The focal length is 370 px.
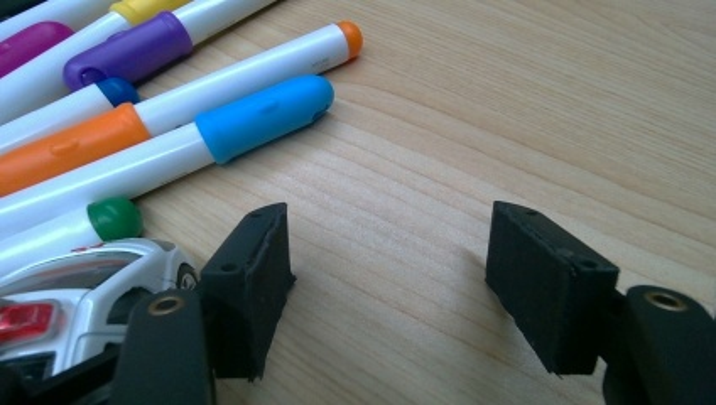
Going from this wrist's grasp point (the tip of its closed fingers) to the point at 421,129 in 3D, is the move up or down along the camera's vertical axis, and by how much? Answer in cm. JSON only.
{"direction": "up", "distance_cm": 3.4}

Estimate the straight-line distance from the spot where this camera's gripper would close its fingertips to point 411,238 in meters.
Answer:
0.010

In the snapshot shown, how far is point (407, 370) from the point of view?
0.314ft

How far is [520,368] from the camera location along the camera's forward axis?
0.096m

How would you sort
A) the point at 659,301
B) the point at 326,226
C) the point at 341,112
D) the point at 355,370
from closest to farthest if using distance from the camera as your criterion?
the point at 659,301, the point at 355,370, the point at 326,226, the point at 341,112

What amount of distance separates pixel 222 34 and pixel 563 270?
168 mm

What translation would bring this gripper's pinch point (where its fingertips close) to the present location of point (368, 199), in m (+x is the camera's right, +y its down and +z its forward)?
(-0.005, -0.007, 0.010)

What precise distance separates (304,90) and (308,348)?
0.082 meters

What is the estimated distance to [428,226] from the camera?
0.384 feet

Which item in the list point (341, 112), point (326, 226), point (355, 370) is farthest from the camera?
point (341, 112)

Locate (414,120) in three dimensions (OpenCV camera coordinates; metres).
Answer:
(0.022, -0.031, 0.140)

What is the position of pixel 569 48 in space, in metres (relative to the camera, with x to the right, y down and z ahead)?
(0.095, -0.069, 0.163)

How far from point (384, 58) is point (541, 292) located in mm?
121

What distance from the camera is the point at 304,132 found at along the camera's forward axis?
0.450 ft

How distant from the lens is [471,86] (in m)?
0.150

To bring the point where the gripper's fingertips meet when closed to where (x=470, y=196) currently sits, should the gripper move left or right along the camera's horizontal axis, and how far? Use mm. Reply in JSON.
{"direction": "right", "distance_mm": 29}

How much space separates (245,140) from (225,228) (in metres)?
0.030

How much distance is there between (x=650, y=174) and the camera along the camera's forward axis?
0.418 feet

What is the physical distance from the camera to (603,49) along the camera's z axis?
0.162m

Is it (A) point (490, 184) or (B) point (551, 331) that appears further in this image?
(A) point (490, 184)

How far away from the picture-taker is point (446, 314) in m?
0.103

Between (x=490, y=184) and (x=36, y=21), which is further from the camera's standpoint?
(x=36, y=21)

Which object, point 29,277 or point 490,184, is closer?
point 29,277

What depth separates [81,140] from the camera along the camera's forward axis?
0.112 meters

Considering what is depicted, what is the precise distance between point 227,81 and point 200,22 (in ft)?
0.153

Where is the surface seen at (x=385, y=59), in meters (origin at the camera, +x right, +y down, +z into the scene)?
(0.012, -0.062, 0.159)

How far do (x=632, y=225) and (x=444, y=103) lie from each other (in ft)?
0.250
